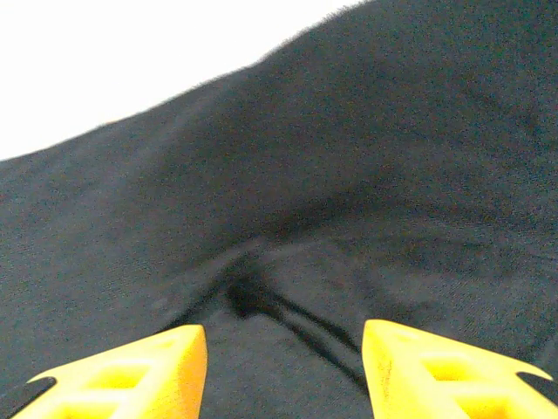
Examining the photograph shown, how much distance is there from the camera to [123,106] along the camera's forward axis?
13.2 centimetres

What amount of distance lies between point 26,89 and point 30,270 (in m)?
0.07

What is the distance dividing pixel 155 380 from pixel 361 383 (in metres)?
0.09

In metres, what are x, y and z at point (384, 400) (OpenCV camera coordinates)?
(0.024, 0.044, 0.077)

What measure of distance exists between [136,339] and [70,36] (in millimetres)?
123

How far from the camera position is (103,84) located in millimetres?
131

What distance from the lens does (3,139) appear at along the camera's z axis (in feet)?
0.45

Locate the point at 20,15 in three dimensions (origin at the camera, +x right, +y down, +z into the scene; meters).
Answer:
(-0.099, -0.074, 0.129)

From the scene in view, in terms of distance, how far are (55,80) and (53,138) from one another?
22 mm

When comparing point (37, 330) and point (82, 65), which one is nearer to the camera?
point (82, 65)

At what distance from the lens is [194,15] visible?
12.4 cm

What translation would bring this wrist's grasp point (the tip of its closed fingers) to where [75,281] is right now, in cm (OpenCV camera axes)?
(-8.9, -0.5, 5.2)

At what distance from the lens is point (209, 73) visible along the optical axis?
127mm

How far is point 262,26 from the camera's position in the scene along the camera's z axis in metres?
0.12

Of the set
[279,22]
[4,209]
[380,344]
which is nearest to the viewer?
[380,344]

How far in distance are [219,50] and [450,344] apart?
0.390 feet

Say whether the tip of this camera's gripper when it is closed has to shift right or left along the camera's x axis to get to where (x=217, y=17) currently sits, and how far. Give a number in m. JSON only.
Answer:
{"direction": "left", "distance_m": 0.024}

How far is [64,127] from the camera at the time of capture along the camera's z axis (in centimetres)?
13.5

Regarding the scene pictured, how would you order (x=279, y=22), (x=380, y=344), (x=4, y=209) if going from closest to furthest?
(x=380, y=344) → (x=279, y=22) → (x=4, y=209)

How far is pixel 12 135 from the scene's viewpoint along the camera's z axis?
137 millimetres

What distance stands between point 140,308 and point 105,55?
0.329 feet

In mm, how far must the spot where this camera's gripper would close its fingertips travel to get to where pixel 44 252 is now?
116

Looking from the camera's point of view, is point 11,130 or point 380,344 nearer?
point 380,344

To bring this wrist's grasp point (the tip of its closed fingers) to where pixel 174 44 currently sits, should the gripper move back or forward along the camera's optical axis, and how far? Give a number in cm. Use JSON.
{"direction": "forward", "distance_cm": 3.3}

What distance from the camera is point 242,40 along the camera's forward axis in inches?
4.91

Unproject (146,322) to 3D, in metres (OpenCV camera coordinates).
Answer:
(-0.055, 0.046, 0.140)
